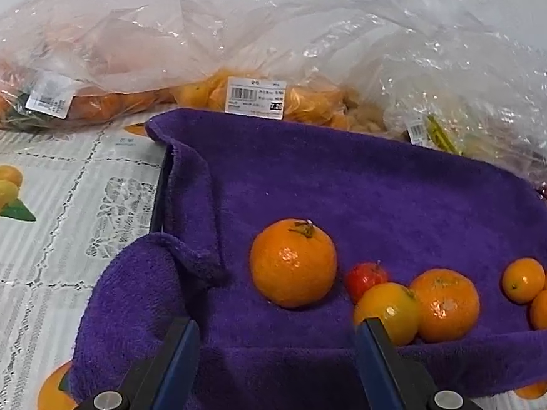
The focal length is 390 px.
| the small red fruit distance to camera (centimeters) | 19.8 |
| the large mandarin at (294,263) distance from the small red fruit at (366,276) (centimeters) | 4.6 |
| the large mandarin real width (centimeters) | 4.3 |
